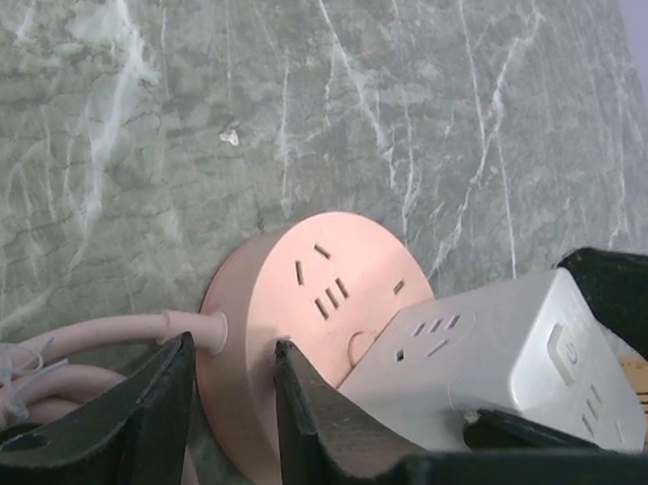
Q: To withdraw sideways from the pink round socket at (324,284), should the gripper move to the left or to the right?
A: left
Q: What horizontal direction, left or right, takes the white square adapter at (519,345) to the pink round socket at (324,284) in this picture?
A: left
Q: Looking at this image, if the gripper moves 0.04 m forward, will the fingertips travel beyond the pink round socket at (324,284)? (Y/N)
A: Y
